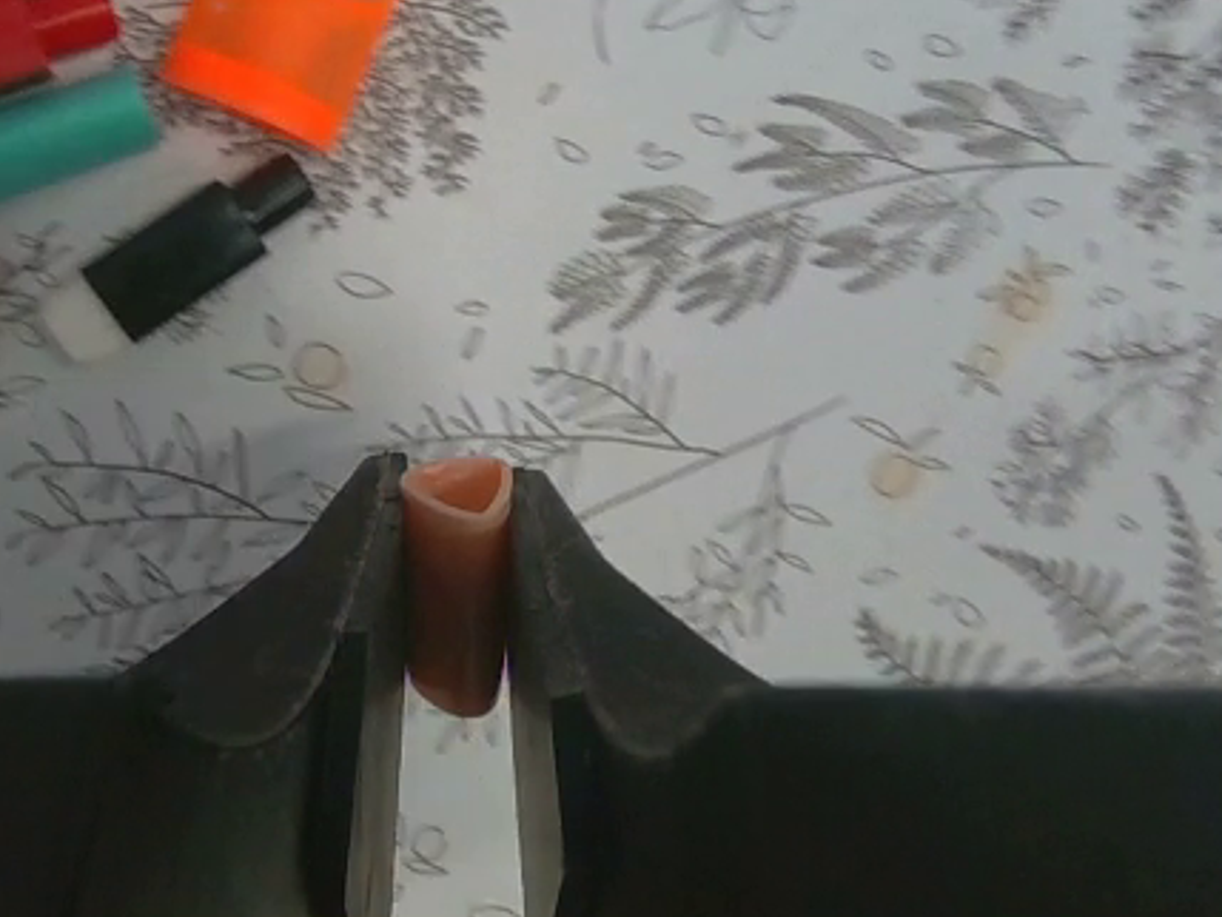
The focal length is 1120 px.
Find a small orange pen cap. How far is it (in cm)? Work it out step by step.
Location: (460, 599)
Opposite edges: (457, 459), (457, 716)
Apparent size = 716 − 459 = 257 px
Physical size ≈ 3.0 cm
Depth = focal length × physical size / apparent size = 1120 × 3.0 / 257 = 13.1 cm
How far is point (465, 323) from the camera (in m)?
0.18
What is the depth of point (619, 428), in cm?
18.7
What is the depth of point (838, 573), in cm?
20.3
